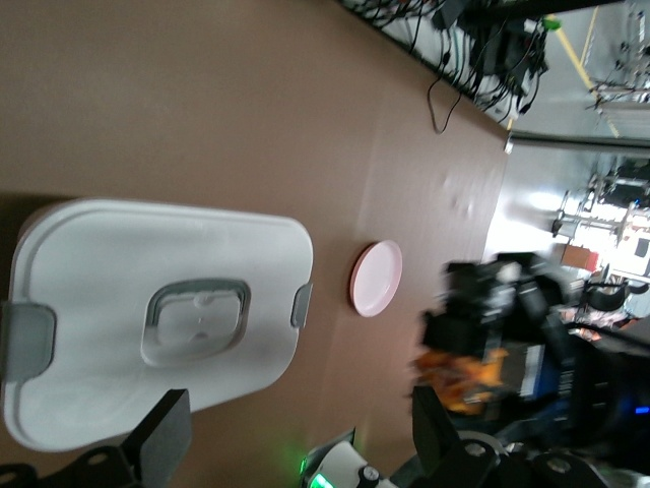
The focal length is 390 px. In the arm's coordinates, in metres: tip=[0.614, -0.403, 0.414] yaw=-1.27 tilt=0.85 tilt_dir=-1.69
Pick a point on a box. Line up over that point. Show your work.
Box: pixel (103, 244)
Going straight down, the gripper lands at: (94, 240)
Offset right in the image ≈ 0.007 m
Offset up in the image ≈ -0.005 m
Image right, in the arm's axes = (cos(yaw), sin(yaw)) = (cos(-1.27), sin(-1.27)) = (0.296, -0.955)
Image up, in the arm's axes = (-sin(yaw), cos(yaw)) = (0.955, 0.296)
Move = offset right · image right + offset up · image up = 0.007 · (0.296, -0.955) + (-0.005) · (0.955, 0.296) = (-0.003, -0.008) m
Goal = tip + move = (0.614, -0.403) + (-0.003, -0.008) = (0.611, -0.411) m
Distance to move = √((-0.003)² + (-0.008)²) = 0.009 m
Lined up before the move (within 0.02 m)? 0.009 < 0.02, so yes
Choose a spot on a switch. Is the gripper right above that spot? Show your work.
Switch: pixel (461, 371)
Going straight down, the gripper lands at: (94, 240)
Offset right in the image ≈ 0.120 m
Offset up in the image ≈ -0.052 m
Image right, in the arm's axes = (cos(yaw), sin(yaw)) = (cos(-1.27), sin(-1.27)) = (0.296, -0.955)
Image up, in the arm's axes = (-sin(yaw), cos(yaw)) = (0.955, 0.296)
Move = offset right · image right + offset up · image up = 0.120 · (0.296, -0.955) + (-0.052) · (0.955, 0.296) = (-0.014, -0.130) m
Goal = tip + move = (0.614, -0.403) + (-0.014, -0.130) = (0.600, -0.533) m
Distance to move = √((-0.014)² + (-0.130)²) = 0.131 m
Lined up (within 0.02 m)? 0.131 ≥ 0.02, so no
